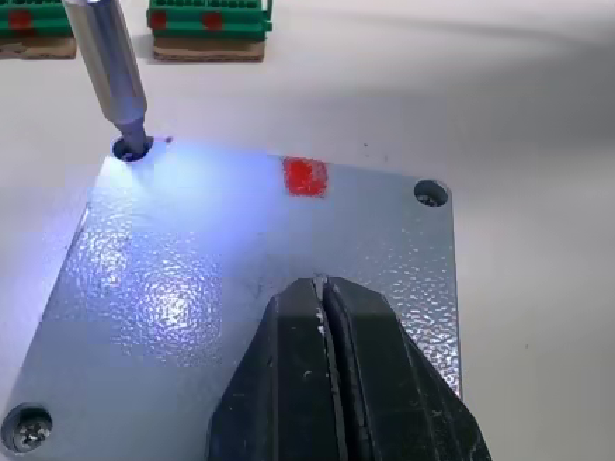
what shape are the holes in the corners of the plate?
they're round.
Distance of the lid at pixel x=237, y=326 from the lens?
That's 3.8 in.
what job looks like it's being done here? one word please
screwdriving
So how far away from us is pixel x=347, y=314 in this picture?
Pixel x=347, y=314 sits about 3.2 in away.
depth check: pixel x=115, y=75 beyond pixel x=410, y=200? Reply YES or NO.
NO
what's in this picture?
a metal driver bit reaches into a corner hole of a flat grey plate with a red mark on it, with dark gripper jaws in front and green connectors at the back.
